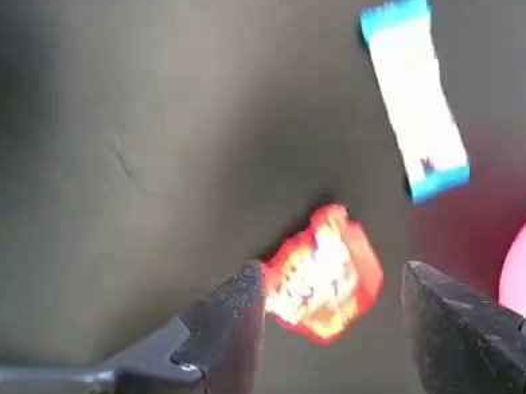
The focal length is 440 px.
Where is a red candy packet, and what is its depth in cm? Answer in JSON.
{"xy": [322, 272], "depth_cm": 22.3}
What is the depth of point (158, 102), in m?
0.217
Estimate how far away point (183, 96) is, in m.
0.217
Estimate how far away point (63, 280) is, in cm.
23.3
